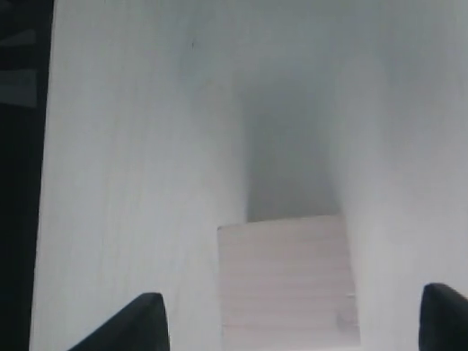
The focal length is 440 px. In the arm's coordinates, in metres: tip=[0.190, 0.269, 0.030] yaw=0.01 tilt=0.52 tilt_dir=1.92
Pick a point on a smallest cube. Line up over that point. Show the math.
Smallest cube: pixel (287, 283)
Going straight down, the gripper lands at: (295, 318)
Offset right in the image ≈ -0.003 m
Offset up in the image ≈ 0.010 m
Image right, in the arm's axes = (cos(yaw), sin(yaw)) = (cos(0.01), sin(0.01)) = (1.000, 0.010)
Image up, in the arm's axes = (-sin(yaw), cos(yaw)) = (-0.010, 1.000)
Move = offset right · image right + offset up · image up = -0.003 · (1.000, 0.010) + 0.010 · (-0.010, 1.000) = (-0.003, 0.010) m
Goal = tip + move = (0.190, 0.269) + (-0.003, 0.010) = (0.187, 0.279) m
Length of the move = √((-0.003)² + 0.010²) = 0.010 m
Lined up before the move (within 0.02 m)? 0.010 < 0.02, so yes
